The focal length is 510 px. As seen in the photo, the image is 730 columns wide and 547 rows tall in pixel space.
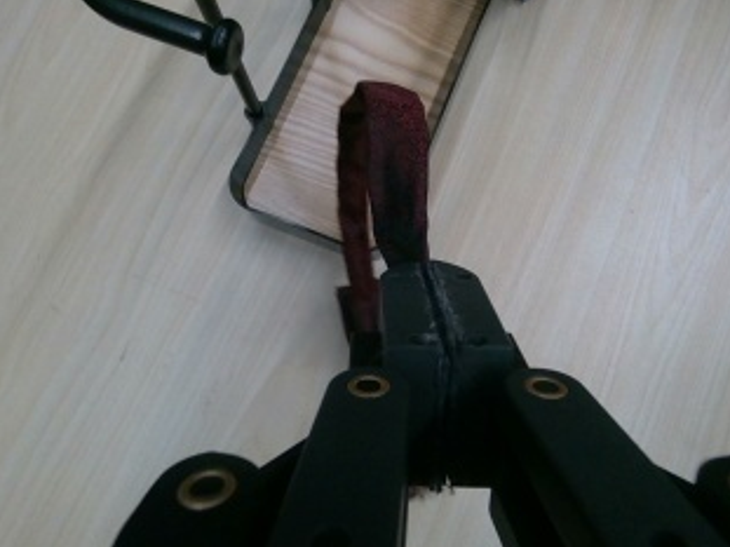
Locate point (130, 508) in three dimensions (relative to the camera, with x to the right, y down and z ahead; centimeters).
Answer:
(-13.0, 13.0, 28.5)

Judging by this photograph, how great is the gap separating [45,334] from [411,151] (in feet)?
0.903

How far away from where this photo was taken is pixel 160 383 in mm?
296

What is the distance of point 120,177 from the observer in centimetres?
32.3

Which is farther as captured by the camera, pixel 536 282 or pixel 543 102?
pixel 543 102

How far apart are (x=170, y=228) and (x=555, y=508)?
0.977ft

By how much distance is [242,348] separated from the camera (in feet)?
0.976

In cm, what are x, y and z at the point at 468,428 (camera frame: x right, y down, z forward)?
(1.7, 2.6, 8.4)

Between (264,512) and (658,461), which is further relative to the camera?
(658,461)

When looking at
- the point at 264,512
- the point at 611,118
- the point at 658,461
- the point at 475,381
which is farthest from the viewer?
the point at 611,118

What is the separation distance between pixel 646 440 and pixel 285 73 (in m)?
0.298

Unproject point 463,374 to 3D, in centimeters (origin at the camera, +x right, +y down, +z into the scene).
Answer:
(1.6, 1.7, 8.3)

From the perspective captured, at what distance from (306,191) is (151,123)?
0.378 ft

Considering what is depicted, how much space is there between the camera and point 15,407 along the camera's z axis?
0.982 ft

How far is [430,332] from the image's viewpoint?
8.8 cm

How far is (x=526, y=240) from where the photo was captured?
0.300m

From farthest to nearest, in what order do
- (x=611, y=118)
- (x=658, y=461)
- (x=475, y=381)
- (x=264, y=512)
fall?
1. (x=611, y=118)
2. (x=658, y=461)
3. (x=475, y=381)
4. (x=264, y=512)

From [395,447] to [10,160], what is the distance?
0.365m

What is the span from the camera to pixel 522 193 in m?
0.306

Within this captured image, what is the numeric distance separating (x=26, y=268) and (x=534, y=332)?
0.306 m

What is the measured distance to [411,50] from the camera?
0.317 meters

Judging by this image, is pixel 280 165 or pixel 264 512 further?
pixel 280 165

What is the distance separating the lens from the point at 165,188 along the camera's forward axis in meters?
0.320
